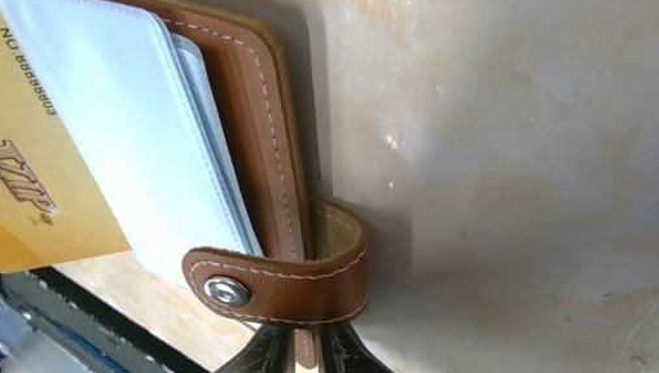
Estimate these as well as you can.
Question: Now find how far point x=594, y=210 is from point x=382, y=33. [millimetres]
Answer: around 40 millimetres

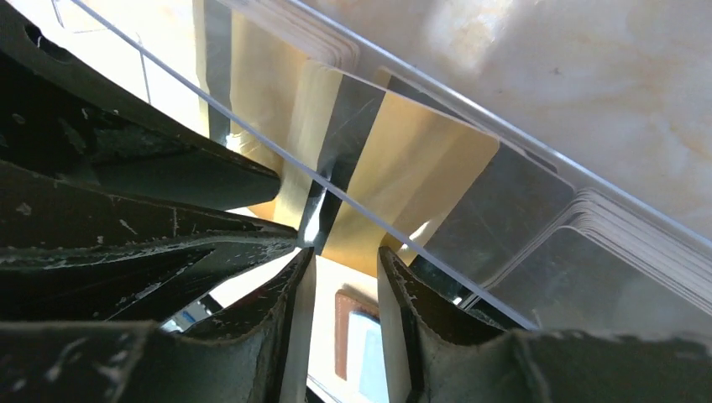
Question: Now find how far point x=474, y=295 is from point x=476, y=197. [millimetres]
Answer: around 40 millimetres

